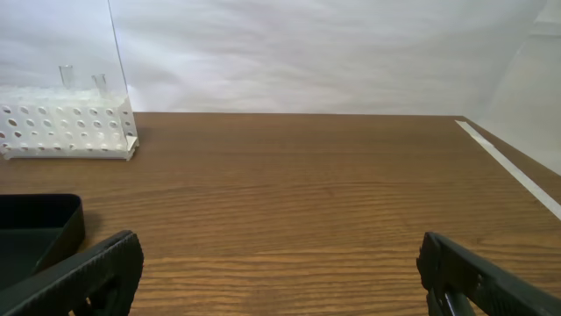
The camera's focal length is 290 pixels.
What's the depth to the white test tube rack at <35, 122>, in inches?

about 15.6 inches

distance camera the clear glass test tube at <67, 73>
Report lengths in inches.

about 21.1 inches

